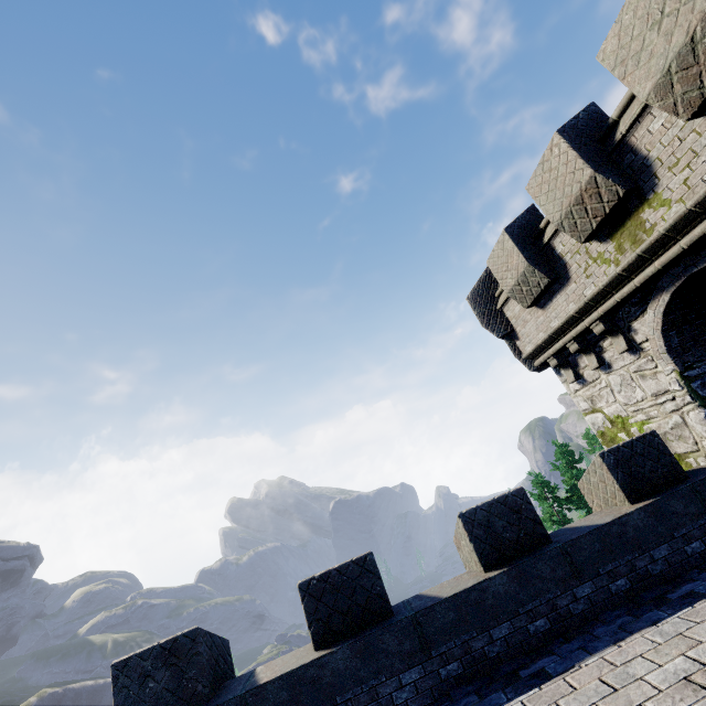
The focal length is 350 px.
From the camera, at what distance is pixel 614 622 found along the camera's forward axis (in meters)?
5.12

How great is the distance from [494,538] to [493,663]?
1.69 meters

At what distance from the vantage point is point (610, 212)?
257 inches

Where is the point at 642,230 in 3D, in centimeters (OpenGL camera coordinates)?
(517, 220, -630)

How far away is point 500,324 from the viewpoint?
1112cm

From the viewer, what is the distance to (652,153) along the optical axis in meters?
5.77

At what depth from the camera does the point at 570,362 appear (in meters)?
9.70

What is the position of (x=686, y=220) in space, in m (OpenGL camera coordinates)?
(5.32, 2.12, -5.62)

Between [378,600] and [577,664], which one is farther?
[378,600]

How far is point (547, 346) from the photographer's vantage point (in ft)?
32.2

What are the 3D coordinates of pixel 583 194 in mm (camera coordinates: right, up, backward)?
(4334, 2983, -6652)

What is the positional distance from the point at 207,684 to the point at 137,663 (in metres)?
1.15

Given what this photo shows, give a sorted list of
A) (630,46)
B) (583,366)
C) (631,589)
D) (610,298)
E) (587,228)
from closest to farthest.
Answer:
(630,46)
(631,589)
(587,228)
(610,298)
(583,366)

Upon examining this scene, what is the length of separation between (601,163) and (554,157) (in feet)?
3.01

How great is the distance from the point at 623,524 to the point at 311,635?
5490mm

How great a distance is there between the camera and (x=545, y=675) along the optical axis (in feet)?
15.3

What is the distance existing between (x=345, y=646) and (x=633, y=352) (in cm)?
809

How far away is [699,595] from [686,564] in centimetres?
90

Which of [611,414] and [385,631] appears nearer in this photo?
[385,631]

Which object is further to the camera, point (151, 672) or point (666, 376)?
point (666, 376)

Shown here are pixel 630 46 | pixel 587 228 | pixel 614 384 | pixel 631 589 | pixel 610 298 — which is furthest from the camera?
pixel 614 384

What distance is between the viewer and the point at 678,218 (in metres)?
5.67

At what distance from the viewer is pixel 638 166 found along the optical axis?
6.03 metres
